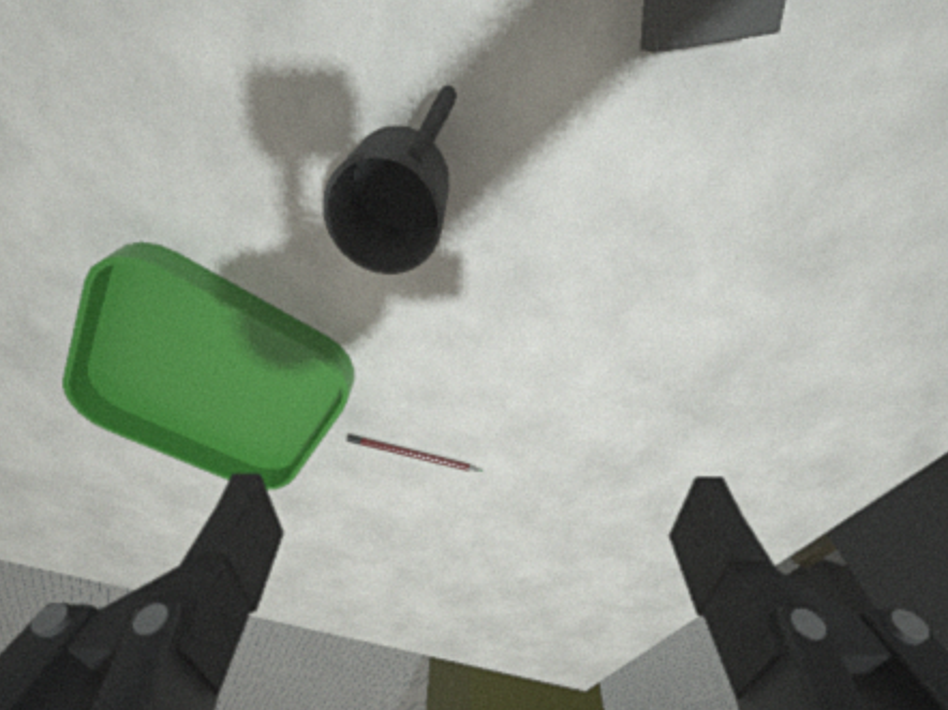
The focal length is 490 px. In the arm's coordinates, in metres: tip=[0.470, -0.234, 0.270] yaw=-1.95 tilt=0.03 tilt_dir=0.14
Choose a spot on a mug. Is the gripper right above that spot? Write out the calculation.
Mug: at (391, 194)
Going straight down, the gripper lands at: (480, 168)
Error right in the picture ≈ -0.061 m
Error up in the picture ≈ -0.016 m
Picture right, in the arm's axes = (cos(yaw), sin(yaw)) = (cos(-1.95), sin(-1.95)) = (-0.370, -0.929)
Picture up, in the arm's axes = (-sin(yaw), cos(yaw)) = (0.929, -0.370)
Move = error right · picture right + error up · picture up = -0.061 · (-0.370, -0.929) + (-0.016) · (0.929, -0.370) = (0.008, 0.063) m
Target = tip + move = (0.470, -0.234) + (0.008, 0.063) = (0.478, -0.171) m
Length of the move = √(0.008² + 0.063²) = 0.064 m
Lined up (within 0.02 m)? 0.064 ≥ 0.02, so no
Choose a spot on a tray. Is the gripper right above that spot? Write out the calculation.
Tray: at (202, 367)
Going straight down, the gripper lands at: (480, 168)
Error right in the picture ≈ -0.242 m
Error up in the picture ≈ -0.164 m
Picture right, in the arm's axes = (cos(yaw), sin(yaw)) = (cos(-1.95), sin(-1.95)) = (-0.370, -0.929)
Picture up, in the arm's axes = (-sin(yaw), cos(yaw)) = (0.929, -0.370)
Move = error right · picture right + error up · picture up = -0.242 · (-0.370, -0.929) + (-0.164) · (0.929, -0.370) = (-0.063, 0.285) m
Target = tip + move = (0.470, -0.234) + (-0.063, 0.285) = (0.407, 0.051) m
Length of the move = √((-0.063)² + 0.285²) = 0.292 m
Lined up (within 0.02 m)? 0.292 ≥ 0.02, so no
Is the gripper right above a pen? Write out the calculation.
Pen: at (412, 453)
Going straight down, the gripper lands at: (480, 168)
Error right in the picture ≈ -0.062 m
Error up in the picture ≈ -0.261 m
Picture right, in the arm's axes = (cos(yaw), sin(yaw)) = (cos(-1.95), sin(-1.95)) = (-0.370, -0.929)
Picture up, in the arm's axes = (-sin(yaw), cos(yaw)) = (0.929, -0.370)
Move = error right · picture right + error up · picture up = -0.062 · (-0.370, -0.929) + (-0.261) · (0.929, -0.370) = (-0.220, 0.154) m
Target = tip + move = (0.470, -0.234) + (-0.220, 0.154) = (0.250, -0.080) m
Length of the move = √((-0.220)² + 0.154²) = 0.269 m
Lined up (within 0.02 m)? 0.269 ≥ 0.02, so no
